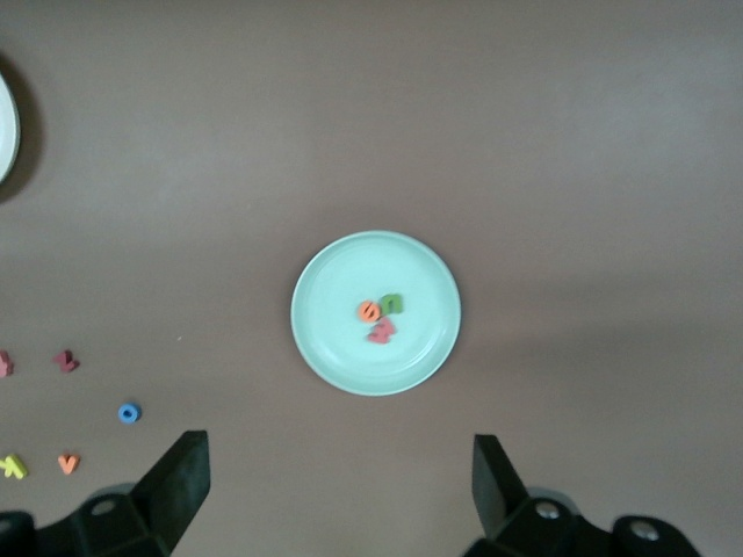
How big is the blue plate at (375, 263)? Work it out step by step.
Real span ≈ 19.9 cm
Edge pixels: (291, 313), (460, 313)
Apparent span = 460 − 291 = 169 px
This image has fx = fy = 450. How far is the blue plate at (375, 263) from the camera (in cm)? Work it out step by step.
Distance from the camera = focal length × real span ÷ apparent span = 450 × 19.9 ÷ 169 = 53.0 cm
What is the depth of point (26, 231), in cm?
54.9
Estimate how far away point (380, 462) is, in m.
0.590
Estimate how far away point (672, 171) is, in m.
0.518
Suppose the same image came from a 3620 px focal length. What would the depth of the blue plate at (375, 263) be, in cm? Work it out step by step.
Distance from the camera = focal length × real span ÷ apparent span = 3620 × 19.9 ÷ 169 = 426.3 cm
